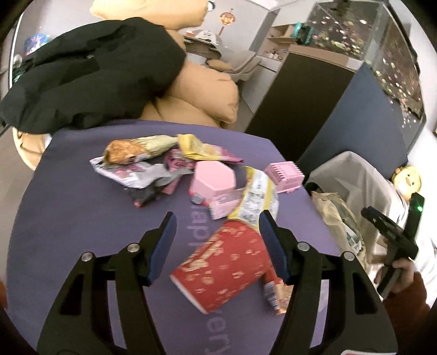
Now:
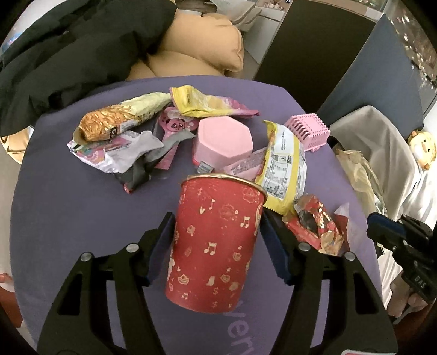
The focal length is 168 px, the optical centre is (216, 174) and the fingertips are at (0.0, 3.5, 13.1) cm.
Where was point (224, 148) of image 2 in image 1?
[213, 184]
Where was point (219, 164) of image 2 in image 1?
[208, 195]
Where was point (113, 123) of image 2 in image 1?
[132, 153]
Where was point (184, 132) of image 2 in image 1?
[185, 169]
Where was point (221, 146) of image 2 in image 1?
[211, 182]
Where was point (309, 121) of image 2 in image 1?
[285, 168]
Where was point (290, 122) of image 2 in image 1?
[269, 168]
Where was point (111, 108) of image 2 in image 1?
[131, 141]
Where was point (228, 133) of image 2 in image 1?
[217, 173]
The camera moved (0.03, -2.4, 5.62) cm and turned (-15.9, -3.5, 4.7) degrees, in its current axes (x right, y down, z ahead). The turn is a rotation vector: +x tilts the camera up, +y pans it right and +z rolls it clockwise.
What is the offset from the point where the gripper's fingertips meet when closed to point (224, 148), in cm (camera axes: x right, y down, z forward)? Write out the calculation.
Match in image 1: (213, 184)
Lens distortion: too large to triangulate
Depth: about 16.0 cm
Right of the camera = (x - centre x) * depth / focal length = (224 - 216) * 16.0 / 168 = 0.8 cm
Down from the camera = (y - centre y) * depth / focal length = (148 - 174) * 16.0 / 168 = -2.5 cm
From the fingertips = (right, down, depth) - fingertips = (0.8, -2.5, 16.0) - (0.0, 3.5, 13.1) = (0.8, -6.0, 2.9) cm
Would closing now pinch that exact spot? no
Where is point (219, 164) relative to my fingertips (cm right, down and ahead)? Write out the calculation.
Match in image 1: (208, 195)
Lens distortion: small
With the camera's turn undone = (208, 195) rotated by (15.9, 3.5, -4.7) degrees = (218, 148)
Shift in y = 148 - 164 = -16 px
Pixels from centre = 148 - 174 = -26 px
Depth = (focal length * move down - pixels from centre * move ahead) / shift = (168 * (-2.4) - (-26) * 5.62) / (-16) = (-403.2 - (-146.12)) / (-16) = -257.08 / (-16) = 16.1 cm
Right of the camera = (x - centre x) * depth / focal length = (219 - 216) * 16.1 / 168 = 0.3 cm
Down from the camera = (y - centre y) * depth / focal length = (164 - 174) * 16.1 / 168 = -1.0 cm
From the fingertips = (right, down, depth) - fingertips = (0.3, -1.0, 16.1) - (0.0, 3.5, 13.1) = (0.3, -4.5, 3.0) cm
Would closing now pinch that exact spot? no
